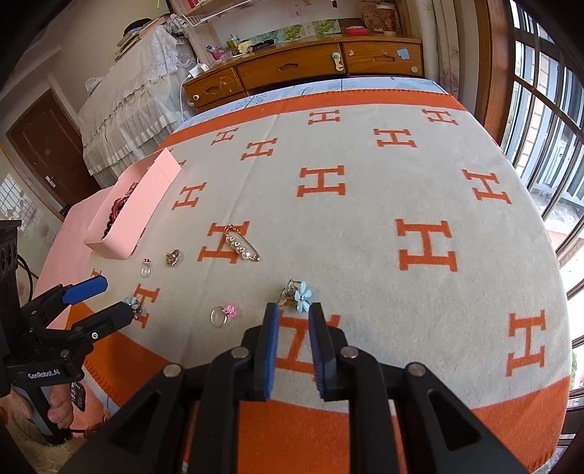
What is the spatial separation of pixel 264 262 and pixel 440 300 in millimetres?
133

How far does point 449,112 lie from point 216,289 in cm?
39.2

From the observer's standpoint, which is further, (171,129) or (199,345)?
(171,129)

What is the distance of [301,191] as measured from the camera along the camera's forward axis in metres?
0.207

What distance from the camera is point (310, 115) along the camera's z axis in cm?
29.6

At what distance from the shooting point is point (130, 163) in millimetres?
1264

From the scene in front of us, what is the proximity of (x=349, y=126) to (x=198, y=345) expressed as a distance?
29.4cm

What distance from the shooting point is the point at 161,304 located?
184 millimetres

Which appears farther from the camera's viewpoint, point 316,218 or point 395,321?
point 316,218

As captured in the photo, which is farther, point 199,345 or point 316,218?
point 316,218

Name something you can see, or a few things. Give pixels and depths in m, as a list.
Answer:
- blue flower clip [298, 293]: 0.146 m

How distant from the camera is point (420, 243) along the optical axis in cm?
14.6

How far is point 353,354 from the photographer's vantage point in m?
0.077

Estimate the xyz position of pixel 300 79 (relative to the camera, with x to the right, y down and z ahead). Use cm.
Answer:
(3.3, -78.0, 79.5)

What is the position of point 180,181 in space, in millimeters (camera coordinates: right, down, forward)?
(-170, -105, 296)

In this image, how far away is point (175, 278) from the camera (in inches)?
7.69

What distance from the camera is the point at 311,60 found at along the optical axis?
2.254ft

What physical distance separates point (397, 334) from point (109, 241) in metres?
0.315
